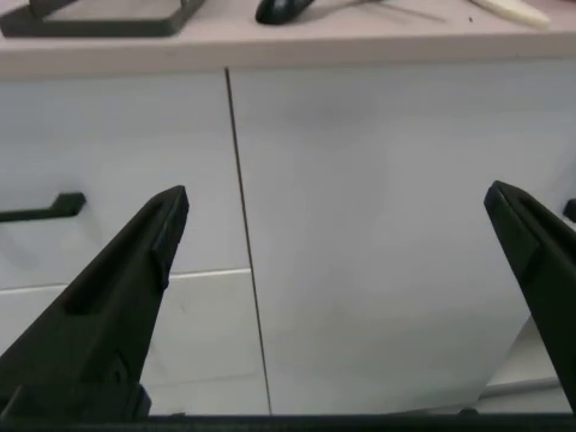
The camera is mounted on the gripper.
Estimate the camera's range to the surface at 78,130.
12.1 inches
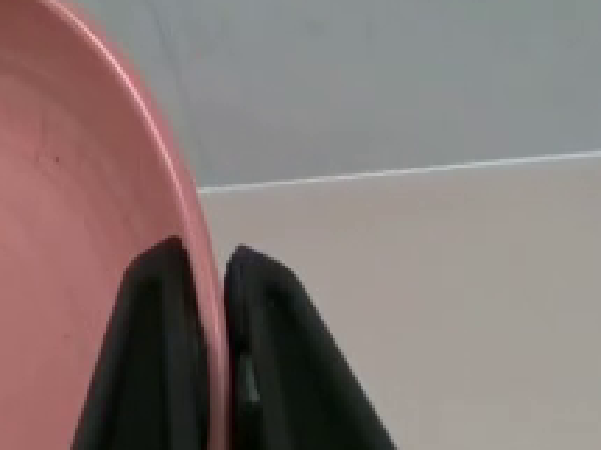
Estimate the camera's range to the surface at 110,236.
5.4 inches
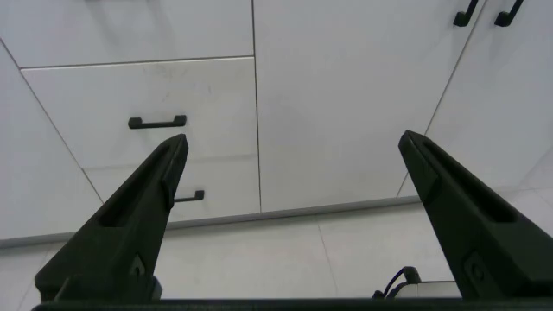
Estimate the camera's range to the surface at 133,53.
17.7 inches
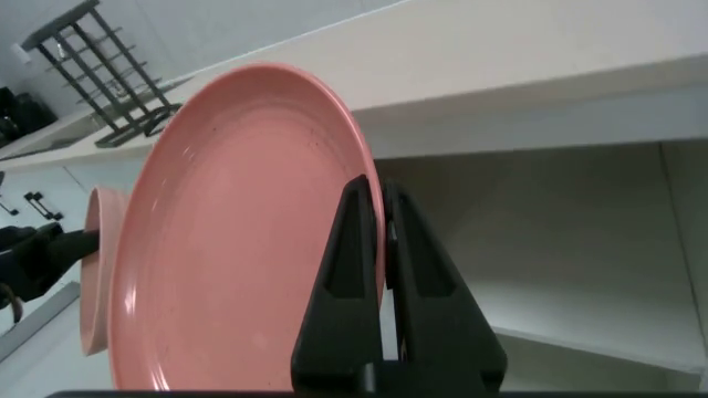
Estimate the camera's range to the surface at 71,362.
61.2 inches
